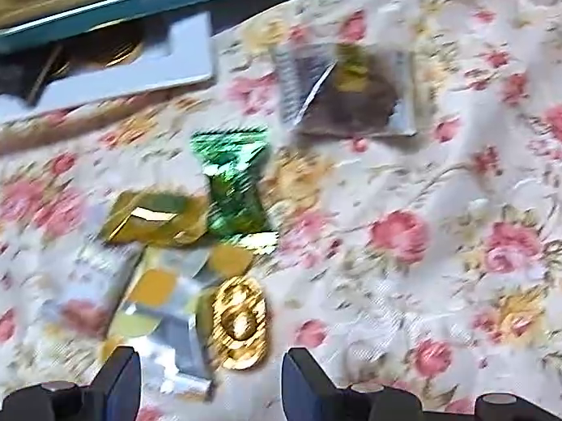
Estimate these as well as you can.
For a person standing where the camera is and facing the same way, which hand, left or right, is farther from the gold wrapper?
right

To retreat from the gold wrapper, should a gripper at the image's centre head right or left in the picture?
right

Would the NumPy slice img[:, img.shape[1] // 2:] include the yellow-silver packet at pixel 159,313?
no

